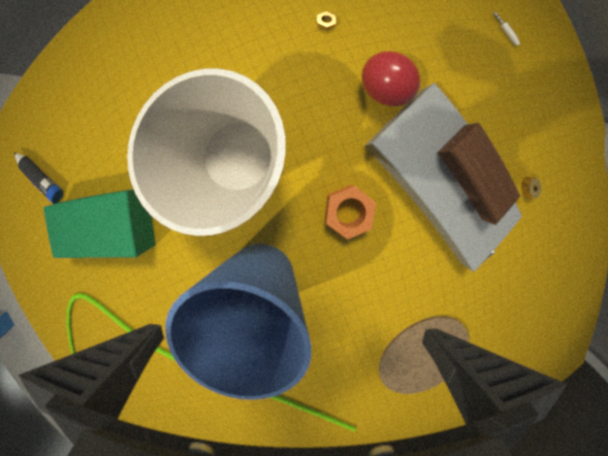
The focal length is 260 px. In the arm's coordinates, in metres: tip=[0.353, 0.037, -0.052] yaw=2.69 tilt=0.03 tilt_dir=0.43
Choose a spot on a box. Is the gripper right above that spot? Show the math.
Box: pixel (432, 177)
Going straight down, the gripper lands at: (294, 316)
Gap right in the picture: about 0.092 m
Gap up in the picture: about 0.062 m
Picture right, in the arm's axes = (cos(yaw), sin(yaw)) = (cos(2.69), sin(2.69)) = (-0.900, 0.436)
Picture up, in the arm's axes = (-sin(yaw), cos(yaw)) = (-0.436, -0.900)
Move = gap right * picture right + gap up * picture up = 0.092 * (-0.900, 0.436) + 0.062 * (-0.436, -0.900) = (-0.110, -0.016) m
Target = tip + move = (0.353, 0.037) + (-0.110, -0.016) = (0.243, 0.021) m
Length of the move = sqrt((-0.110)^2 + (-0.016)^2) = 0.111 m
Lined up (within 0.02 m)? 0.111 >= 0.02, so no
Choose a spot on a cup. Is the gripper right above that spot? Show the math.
Cup: pixel (242, 327)
Going straight down, the gripper lands at: (294, 316)
Gap right in the picture: about -0.037 m
Gap up in the picture: about -0.047 m
Picture right, in the arm's axes = (cos(yaw), sin(yaw)) = (cos(2.69), sin(2.69)) = (-0.900, 0.436)
Picture up, in the arm's axes = (-sin(yaw), cos(yaw)) = (-0.436, -0.900)
Move = gap right * picture right + gap up * picture up = -0.037 * (-0.900, 0.436) + (-0.047) * (-0.436, -0.900) = (0.054, 0.026) m
Target = tip + move = (0.353, 0.037) + (0.054, 0.026) = (0.407, 0.063) m
Length of the move = sqrt(0.054^2 + 0.026^2) = 0.060 m
Lined up (within 0.02 m)? 0.060 >= 0.02, so no
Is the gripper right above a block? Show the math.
Block: pixel (480, 172)
Going straight down, the gripper lands at: (294, 316)
Gap right in the picture: about 0.118 m
Gap up in the picture: about 0.071 m
Picture right, in the arm's axes = (cos(yaw), sin(yaw)) = (cos(2.69), sin(2.69)) = (-0.900, 0.436)
Picture up, in the arm's axes = (-sin(yaw), cos(yaw)) = (-0.436, -0.900)
Move = gap right * picture right + gap up * picture up = 0.118 * (-0.900, 0.436) + 0.071 * (-0.436, -0.900) = (-0.137, -0.012) m
Target = tip + move = (0.353, 0.037) + (-0.137, -0.012) = (0.216, 0.025) m
Length of the move = sqrt((-0.137)^2 + (-0.012)^2) = 0.138 m
Lined up (within 0.02 m)? 0.138 >= 0.02, so no
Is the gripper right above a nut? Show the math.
Nut: pixel (360, 221)
Going straight down, the gripper lands at: (294, 316)
Gap right in the picture: about 0.044 m
Gap up in the picture: about 0.026 m
Picture right, in the arm's axes = (cos(yaw), sin(yaw)) = (cos(2.69), sin(2.69)) = (-0.900, 0.436)
Picture up, in the arm's axes = (-sin(yaw), cos(yaw)) = (-0.436, -0.900)
Move = gap right * picture right + gap up * picture up = 0.044 * (-0.900, 0.436) + 0.026 * (-0.436, -0.900) = (-0.051, -0.004) m
Target = tip + move = (0.353, 0.037) + (-0.051, -0.004) = (0.302, 0.033) m
Length of the move = sqrt((-0.051)^2 + (-0.004)^2) = 0.051 m
Lined up (within 0.02 m)? 0.051 >= 0.02, so no
